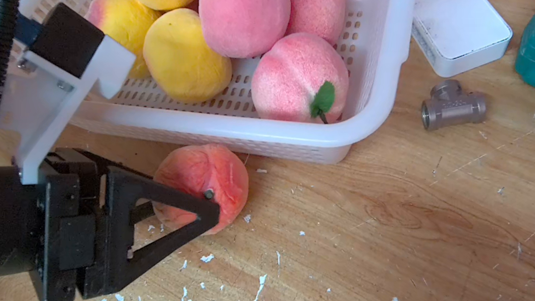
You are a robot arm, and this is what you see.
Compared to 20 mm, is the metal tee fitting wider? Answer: Yes.
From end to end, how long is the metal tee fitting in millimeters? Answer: 53 mm.
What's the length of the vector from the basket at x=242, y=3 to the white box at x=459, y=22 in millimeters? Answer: 205 mm.
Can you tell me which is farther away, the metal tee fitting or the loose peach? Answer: The metal tee fitting.
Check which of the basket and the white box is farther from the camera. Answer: The white box.
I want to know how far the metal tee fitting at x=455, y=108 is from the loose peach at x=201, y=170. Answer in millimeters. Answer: 209 mm.
